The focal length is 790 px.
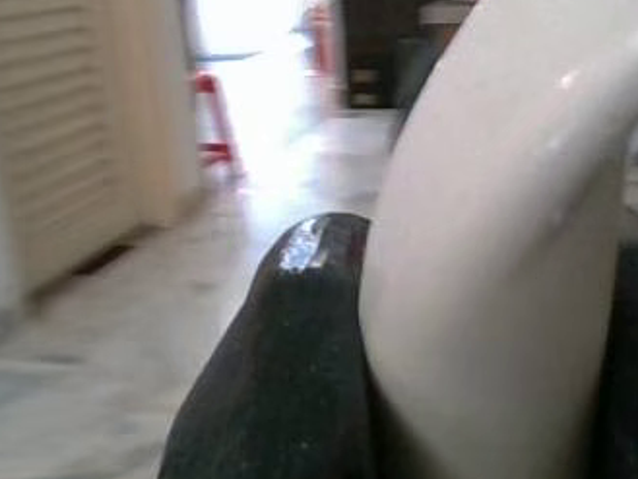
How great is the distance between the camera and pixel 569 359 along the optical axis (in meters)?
0.059

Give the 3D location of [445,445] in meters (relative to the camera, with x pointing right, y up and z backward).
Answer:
(0.010, -0.017, -0.064)

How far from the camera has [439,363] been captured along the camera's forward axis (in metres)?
0.060

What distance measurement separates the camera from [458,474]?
65 millimetres

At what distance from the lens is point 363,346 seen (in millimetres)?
66

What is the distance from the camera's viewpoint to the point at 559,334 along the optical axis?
0.189 ft

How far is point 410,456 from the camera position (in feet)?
0.218

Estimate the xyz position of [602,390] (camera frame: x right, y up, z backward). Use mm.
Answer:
(23, -12, -63)

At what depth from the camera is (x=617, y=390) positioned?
6.1cm

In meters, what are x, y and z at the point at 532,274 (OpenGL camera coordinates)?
(0.015, -0.002, -0.055)

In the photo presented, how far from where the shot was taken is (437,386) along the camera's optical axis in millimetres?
61

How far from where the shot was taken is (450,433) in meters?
0.063
